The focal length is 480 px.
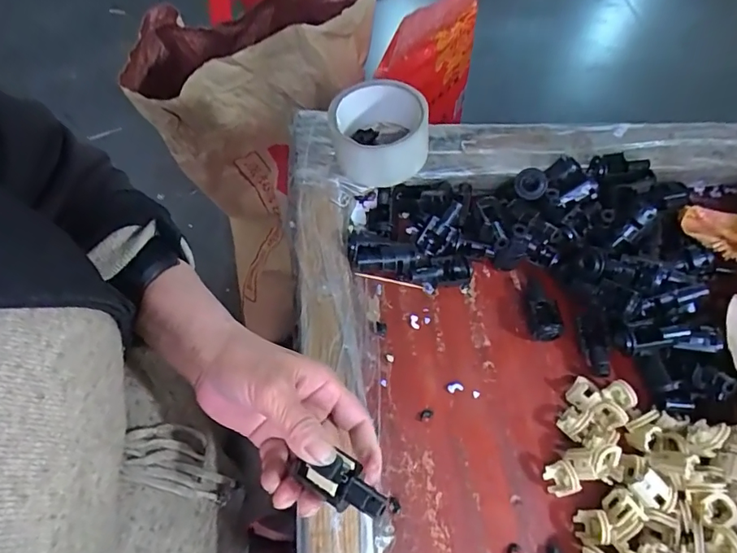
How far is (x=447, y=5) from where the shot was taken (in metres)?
0.718

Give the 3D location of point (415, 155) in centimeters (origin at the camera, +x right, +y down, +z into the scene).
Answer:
(4.2, -10.8, 43.3)

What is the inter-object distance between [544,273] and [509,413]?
135 mm

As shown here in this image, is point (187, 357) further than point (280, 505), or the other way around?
point (187, 357)

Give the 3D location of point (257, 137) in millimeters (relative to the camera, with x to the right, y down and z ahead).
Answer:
(-194, -242, 846)

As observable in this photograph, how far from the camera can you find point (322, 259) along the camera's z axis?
0.408 meters

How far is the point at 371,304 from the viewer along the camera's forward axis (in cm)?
41.5

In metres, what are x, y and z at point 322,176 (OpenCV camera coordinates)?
(-0.044, -0.095, 0.456)

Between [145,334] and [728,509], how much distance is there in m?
0.413

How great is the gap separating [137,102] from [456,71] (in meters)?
0.496

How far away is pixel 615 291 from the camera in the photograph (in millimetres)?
386

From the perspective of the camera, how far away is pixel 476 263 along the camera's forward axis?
0.442 metres

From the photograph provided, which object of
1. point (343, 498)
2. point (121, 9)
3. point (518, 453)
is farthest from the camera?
point (121, 9)

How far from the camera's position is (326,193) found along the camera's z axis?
1.460 ft

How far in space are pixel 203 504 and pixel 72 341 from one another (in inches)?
7.25

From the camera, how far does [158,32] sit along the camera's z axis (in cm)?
77.8

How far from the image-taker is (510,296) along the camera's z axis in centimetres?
43.3

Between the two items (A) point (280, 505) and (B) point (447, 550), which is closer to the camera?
(A) point (280, 505)

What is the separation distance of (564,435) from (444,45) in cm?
62.1

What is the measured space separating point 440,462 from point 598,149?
34.6 centimetres

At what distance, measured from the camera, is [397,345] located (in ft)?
1.304

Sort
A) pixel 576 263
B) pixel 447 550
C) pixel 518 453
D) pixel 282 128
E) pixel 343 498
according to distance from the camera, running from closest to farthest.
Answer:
1. pixel 343 498
2. pixel 447 550
3. pixel 518 453
4. pixel 576 263
5. pixel 282 128

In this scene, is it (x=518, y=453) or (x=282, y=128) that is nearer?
(x=518, y=453)
